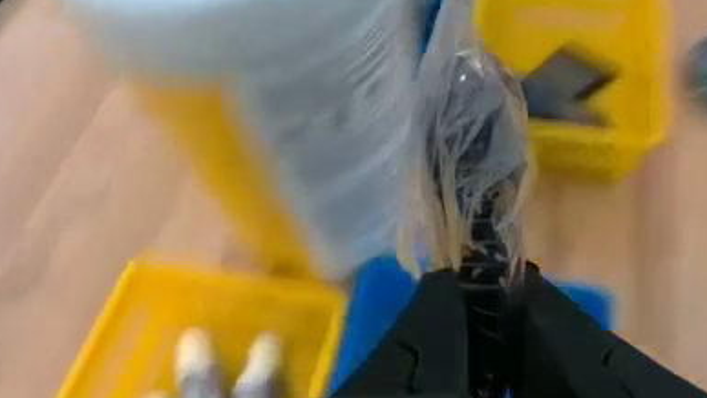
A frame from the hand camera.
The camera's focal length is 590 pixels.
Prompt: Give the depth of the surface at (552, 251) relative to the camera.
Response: Somewhere near 32.5 centimetres.

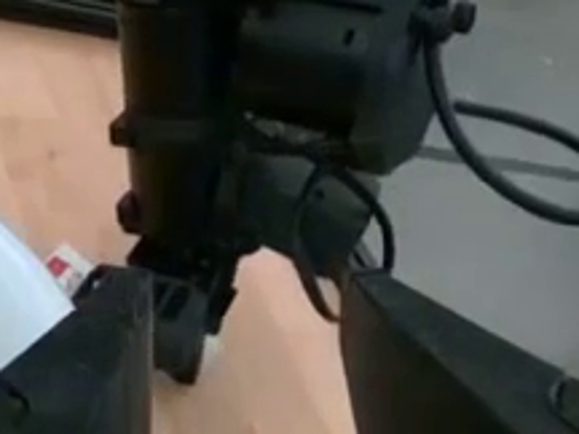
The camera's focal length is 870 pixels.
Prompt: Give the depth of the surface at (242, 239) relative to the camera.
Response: Somewhere near 39.9 centimetres.

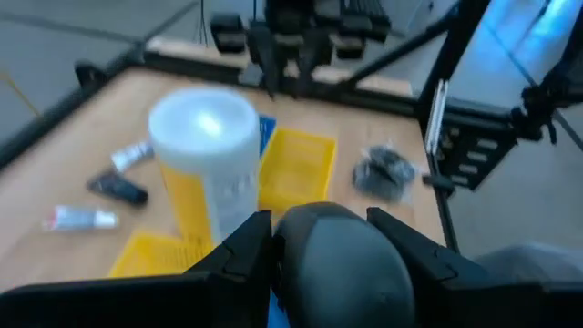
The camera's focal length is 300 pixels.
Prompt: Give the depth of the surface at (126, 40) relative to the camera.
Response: Somewhere near 250.5 centimetres.

